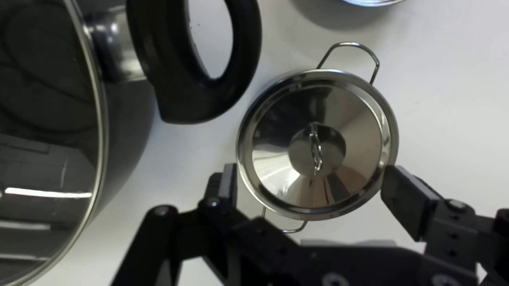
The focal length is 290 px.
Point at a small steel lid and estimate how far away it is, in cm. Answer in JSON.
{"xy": [317, 141], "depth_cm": 17.9}
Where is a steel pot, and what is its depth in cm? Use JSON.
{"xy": [73, 162], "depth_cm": 26.3}
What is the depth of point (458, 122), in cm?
24.1
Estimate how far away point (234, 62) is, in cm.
12.8
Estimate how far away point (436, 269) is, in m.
0.077
